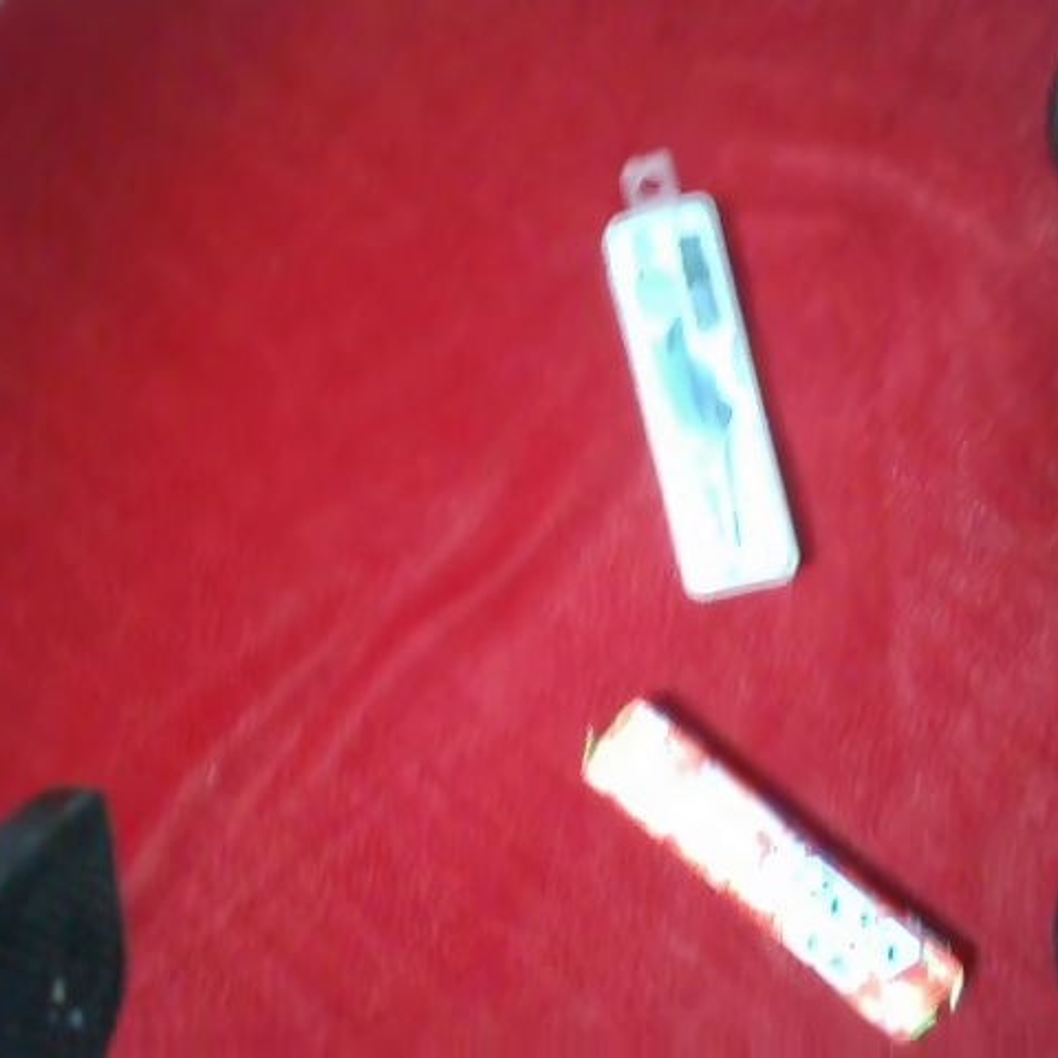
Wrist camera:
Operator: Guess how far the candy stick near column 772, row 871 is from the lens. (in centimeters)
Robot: ~41.3 cm.
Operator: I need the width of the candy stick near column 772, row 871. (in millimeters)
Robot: ~31 mm.
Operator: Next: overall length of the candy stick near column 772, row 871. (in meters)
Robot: ~0.133 m.
